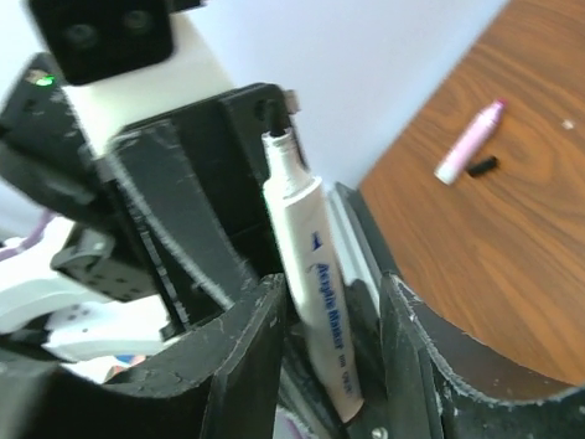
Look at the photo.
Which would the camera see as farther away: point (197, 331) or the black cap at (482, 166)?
The black cap at (482, 166).
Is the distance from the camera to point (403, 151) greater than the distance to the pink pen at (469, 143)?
Yes.
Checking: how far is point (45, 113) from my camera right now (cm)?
Approx. 22.5 cm.
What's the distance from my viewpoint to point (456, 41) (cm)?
Approx. 60.6 cm.
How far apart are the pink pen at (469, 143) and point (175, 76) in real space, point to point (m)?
Approx. 0.381 m.
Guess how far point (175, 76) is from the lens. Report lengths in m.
Approx. 0.186 m.
